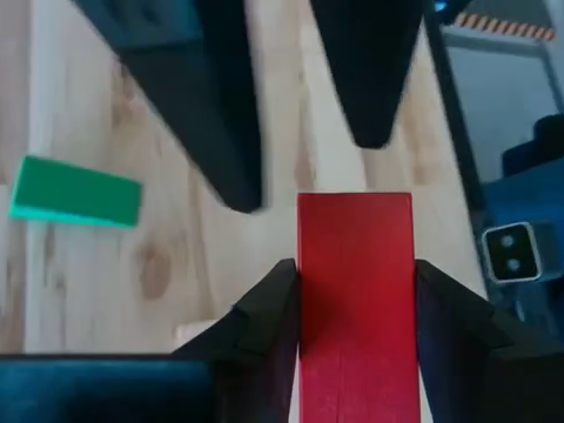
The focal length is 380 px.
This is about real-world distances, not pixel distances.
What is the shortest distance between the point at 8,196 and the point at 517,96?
2033mm

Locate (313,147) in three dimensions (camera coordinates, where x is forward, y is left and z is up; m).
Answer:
(0.291, -0.024, 0.049)

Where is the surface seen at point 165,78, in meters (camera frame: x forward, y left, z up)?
(0.070, 0.021, 0.024)

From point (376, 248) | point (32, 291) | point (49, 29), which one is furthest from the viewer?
point (49, 29)

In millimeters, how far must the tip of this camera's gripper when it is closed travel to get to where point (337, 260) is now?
17

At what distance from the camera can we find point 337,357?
9.1 cm

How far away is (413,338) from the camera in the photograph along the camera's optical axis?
0.091m

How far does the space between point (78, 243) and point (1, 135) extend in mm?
77

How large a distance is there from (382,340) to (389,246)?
0.91 inches

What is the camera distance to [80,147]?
247 millimetres

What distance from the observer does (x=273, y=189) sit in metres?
0.273

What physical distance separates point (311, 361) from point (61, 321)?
0.183 metres

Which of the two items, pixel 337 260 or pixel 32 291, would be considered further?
pixel 32 291

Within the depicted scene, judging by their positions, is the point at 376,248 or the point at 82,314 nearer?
the point at 376,248

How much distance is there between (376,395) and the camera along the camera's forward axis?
3.51 inches

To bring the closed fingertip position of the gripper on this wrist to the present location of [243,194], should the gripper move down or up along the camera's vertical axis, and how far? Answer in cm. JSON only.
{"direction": "up", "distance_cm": 2.4}

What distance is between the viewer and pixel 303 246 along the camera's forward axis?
0.096 metres

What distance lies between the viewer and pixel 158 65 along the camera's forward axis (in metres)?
0.069

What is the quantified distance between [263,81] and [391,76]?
0.208 meters

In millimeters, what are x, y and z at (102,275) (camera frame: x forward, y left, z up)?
(231, 103, -37)

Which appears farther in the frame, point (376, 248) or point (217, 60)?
point (376, 248)

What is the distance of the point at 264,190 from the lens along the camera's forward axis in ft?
0.262

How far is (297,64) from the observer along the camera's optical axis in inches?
12.07

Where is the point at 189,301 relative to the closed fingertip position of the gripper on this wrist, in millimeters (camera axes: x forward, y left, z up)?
(132, 77, -35)

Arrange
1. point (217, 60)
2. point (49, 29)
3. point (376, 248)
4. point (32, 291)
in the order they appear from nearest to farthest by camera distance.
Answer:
point (217, 60), point (376, 248), point (32, 291), point (49, 29)

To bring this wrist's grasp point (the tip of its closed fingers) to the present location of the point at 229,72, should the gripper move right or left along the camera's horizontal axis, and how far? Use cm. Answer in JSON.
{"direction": "left", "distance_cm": 3.0}

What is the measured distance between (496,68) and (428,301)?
2043 millimetres
